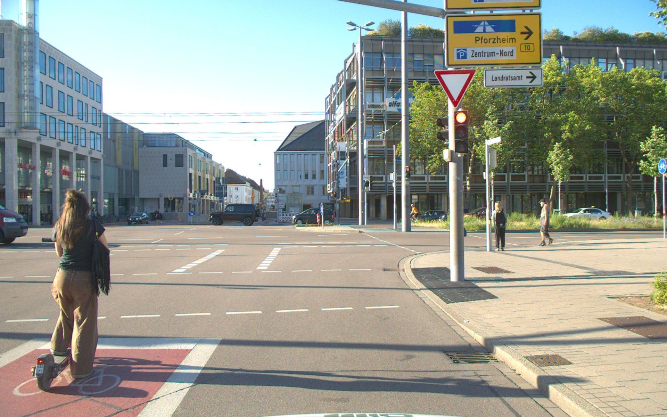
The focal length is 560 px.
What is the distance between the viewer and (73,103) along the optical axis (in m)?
75.5

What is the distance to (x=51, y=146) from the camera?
226 ft

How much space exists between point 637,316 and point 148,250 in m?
15.6

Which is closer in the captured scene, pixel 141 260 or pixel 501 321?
pixel 501 321

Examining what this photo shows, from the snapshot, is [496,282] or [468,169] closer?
[496,282]

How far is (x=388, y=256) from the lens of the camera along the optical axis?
53.9 ft

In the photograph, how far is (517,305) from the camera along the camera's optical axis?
27.3 feet

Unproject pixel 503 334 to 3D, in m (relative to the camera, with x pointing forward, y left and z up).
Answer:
(6.47, -1.90, -1.43)

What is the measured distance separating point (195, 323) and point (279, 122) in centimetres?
3066

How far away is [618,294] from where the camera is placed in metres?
8.86

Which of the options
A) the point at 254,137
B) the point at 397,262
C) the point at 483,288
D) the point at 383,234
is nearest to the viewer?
the point at 483,288

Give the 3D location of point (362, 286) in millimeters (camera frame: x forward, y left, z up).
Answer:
(10665, -455, -1465)

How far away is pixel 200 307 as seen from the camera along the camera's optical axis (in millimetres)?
8409

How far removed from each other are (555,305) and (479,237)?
17.4 meters

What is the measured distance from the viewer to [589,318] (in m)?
7.20

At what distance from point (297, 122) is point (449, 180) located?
110 ft

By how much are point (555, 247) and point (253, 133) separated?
20.2 meters

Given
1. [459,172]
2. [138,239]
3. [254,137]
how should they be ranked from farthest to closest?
1. [459,172]
2. [254,137]
3. [138,239]

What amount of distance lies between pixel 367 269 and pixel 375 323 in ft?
20.0

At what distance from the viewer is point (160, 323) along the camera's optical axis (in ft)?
23.6

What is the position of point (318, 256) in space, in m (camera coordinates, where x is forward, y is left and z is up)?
(16.40, 0.59, -1.45)

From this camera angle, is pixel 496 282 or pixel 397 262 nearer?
pixel 496 282

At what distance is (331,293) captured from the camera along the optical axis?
967cm
